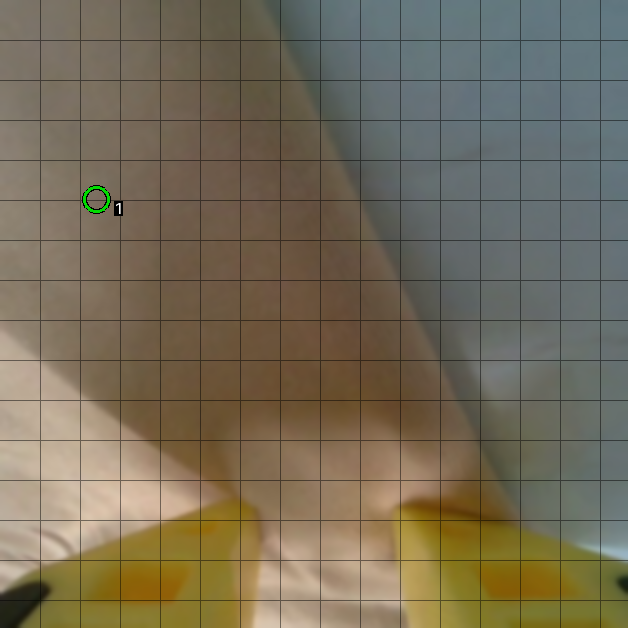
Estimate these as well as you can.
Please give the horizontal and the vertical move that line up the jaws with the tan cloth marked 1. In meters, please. Left by 0.029 m; up by 0.057 m
